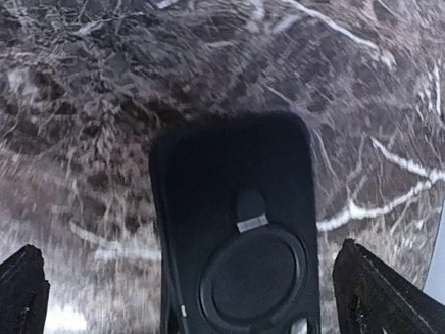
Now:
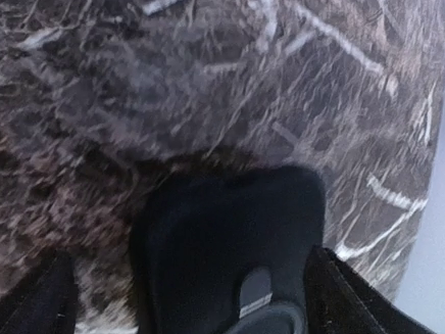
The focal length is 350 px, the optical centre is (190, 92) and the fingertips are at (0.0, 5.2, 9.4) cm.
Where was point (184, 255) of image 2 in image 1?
[191, 171]
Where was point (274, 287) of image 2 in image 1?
[269, 212]
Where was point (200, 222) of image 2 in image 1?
[203, 146]
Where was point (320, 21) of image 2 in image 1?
[305, 6]
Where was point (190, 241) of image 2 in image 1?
[195, 160]
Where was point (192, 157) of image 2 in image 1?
[201, 109]
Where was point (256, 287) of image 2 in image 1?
[251, 206]
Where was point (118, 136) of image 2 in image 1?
[145, 92]
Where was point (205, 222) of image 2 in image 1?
[206, 146]
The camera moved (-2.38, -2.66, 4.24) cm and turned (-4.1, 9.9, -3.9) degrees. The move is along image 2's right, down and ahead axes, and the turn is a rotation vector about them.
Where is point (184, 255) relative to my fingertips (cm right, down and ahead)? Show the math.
Match in image 1: (191, 171)
Lens distortion: too large to triangulate
Depth by eye ≈ 9.2 cm
Right of the camera ≈ -0.2 cm
Down from the camera ≈ 4.6 cm
From the fingertips = (right, down, depth) − fingertips = (-0.2, 4.6, 9.2) − (0.0, 5.2, 9.4) = (-0.2, -0.6, -0.2) cm
Is that point where the fingertips would close? yes
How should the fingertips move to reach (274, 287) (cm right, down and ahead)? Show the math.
Match in image 1: (269, 212)
Lens distortion: too large to triangulate
Depth by eye ≈ 11.0 cm
Right of the camera ≈ 3.0 cm
Down from the camera ≈ 7.0 cm
From the fingertips = (right, down, depth) − fingertips = (3.0, 7.0, 11.0) − (0.0, 5.2, 9.4) = (3.0, 1.8, 1.6) cm
Is that point where the fingertips would close? no
